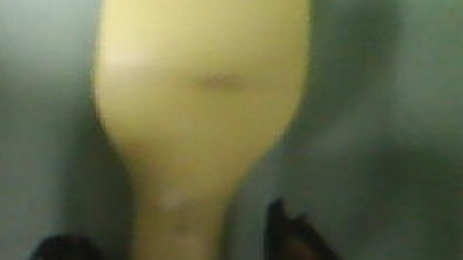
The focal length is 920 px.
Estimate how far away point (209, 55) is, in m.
0.110
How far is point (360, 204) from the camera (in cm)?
12.3
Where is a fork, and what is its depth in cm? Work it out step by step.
Position in the image: (202, 40)
Edges: (99, 120), (275, 139)
Span in pixels = √((275 − 99)² + (139 − 120)²) = 177 px
Actual span ≈ 2.1 cm
Distance from the camera = focal length × actual span ÷ span in pixels = 920 × 2.1 ÷ 177 = 10.9 cm
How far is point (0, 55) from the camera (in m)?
0.121
